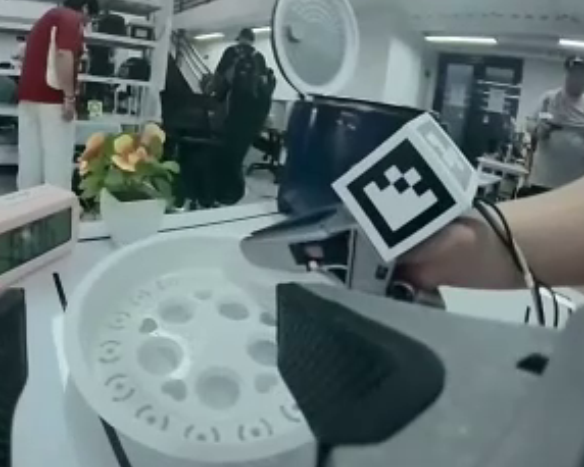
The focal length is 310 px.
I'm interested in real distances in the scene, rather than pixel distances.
How far do you reckon the point at [270, 133] is from the point at [99, 23]? A rough figure will do. Tell me briefly.

About 8 feet.

Where along the depth axis is the point at [17, 145], counting from the camera? A rough figure will do. Tell me briefly.

It's about 7 feet away.

Which one is less deep in the scene, the point at [150, 107] or the point at [335, 313]? Tell me briefly.

Looks like the point at [335, 313].

Looking at this photo, what's the depth of the point at [270, 133]? A rough figure will do. Tell me briefly.

The point at [270, 133] sits about 13 feet away.

I want to know how far the point at [372, 225] is from the point at [150, 107]. A rough figure will do. Tell me briefly.

That's roughly 11 feet.

